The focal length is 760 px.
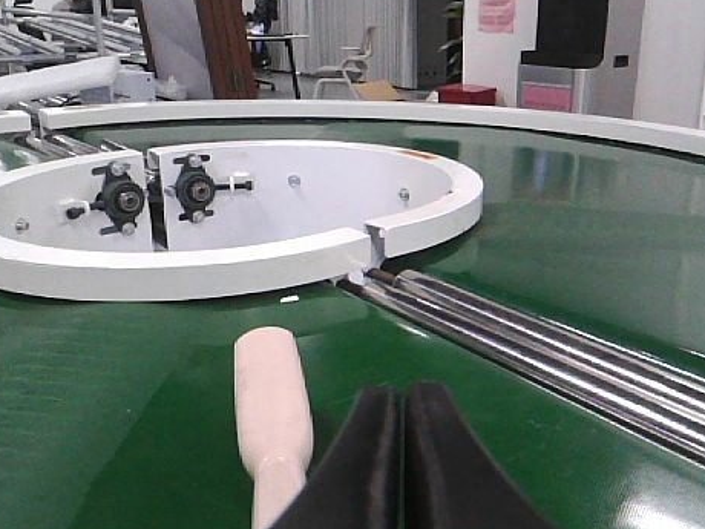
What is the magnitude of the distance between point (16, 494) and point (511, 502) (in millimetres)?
407

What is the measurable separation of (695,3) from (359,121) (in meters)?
2.61

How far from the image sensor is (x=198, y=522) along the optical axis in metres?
0.40

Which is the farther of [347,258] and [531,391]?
[347,258]

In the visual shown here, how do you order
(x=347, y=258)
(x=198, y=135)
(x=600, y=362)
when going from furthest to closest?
(x=198, y=135) > (x=347, y=258) > (x=600, y=362)

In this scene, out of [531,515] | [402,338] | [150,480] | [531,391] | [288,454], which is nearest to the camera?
[531,515]

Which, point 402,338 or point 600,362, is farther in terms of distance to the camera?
point 402,338

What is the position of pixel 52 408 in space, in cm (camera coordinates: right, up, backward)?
(-19.5, -9.4, -51.2)

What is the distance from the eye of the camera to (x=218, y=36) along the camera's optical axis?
211.6 centimetres

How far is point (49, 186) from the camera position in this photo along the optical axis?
3.371ft

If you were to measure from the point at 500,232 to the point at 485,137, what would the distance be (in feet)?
2.21

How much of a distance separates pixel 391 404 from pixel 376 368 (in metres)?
0.44

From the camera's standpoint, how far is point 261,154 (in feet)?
3.99

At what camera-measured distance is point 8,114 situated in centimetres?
154.7

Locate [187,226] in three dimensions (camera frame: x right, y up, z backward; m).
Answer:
(-0.257, 0.061, -1.204)

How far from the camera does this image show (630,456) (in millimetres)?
440

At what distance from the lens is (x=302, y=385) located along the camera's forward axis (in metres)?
0.42

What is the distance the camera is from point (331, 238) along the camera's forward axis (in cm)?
72.5

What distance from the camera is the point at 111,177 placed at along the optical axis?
43.32 inches

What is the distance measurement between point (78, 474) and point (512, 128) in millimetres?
1333

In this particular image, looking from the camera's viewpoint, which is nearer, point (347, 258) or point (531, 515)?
point (531, 515)

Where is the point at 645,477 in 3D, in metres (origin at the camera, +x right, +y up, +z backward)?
(0.165, -0.120, -0.421)

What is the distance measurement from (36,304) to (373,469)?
2.118ft
